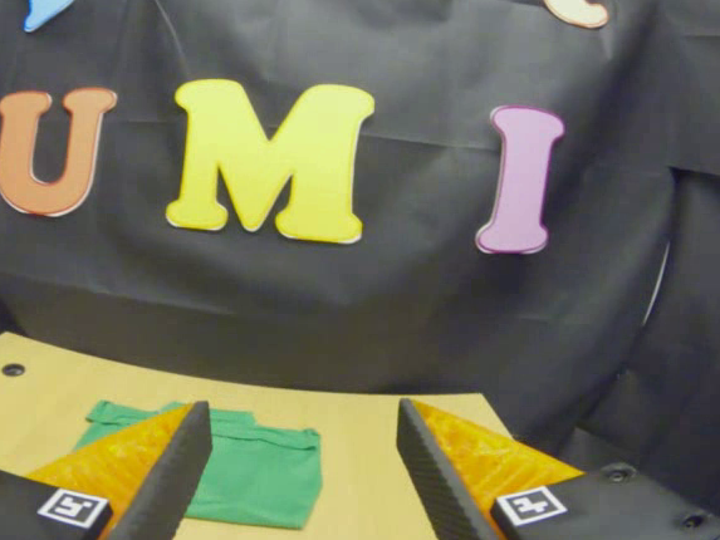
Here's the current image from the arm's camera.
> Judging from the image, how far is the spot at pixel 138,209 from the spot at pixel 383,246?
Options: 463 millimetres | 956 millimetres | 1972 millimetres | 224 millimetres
463 millimetres
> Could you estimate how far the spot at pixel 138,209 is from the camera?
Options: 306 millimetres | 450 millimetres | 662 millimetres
662 millimetres
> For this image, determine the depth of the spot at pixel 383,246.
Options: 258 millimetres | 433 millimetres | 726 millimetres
726 millimetres
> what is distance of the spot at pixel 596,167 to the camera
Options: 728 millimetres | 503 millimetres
728 millimetres
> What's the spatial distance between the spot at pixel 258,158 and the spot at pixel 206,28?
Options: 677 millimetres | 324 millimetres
324 millimetres
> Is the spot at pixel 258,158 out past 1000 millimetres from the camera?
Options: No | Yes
No
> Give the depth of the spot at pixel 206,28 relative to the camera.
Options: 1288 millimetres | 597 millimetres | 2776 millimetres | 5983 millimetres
597 millimetres
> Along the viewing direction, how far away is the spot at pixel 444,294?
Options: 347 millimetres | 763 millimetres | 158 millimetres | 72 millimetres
763 millimetres
